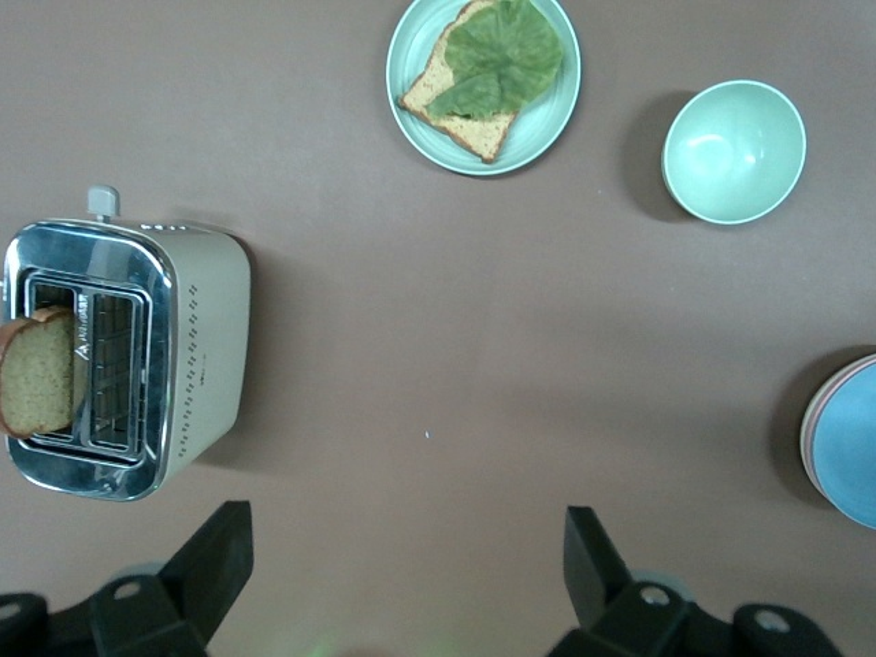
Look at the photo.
gripper-frame offset to the toaster at (130,360): 27.8 centimeters to the left, 1.0 centimeters up and 32.4 centimeters forward
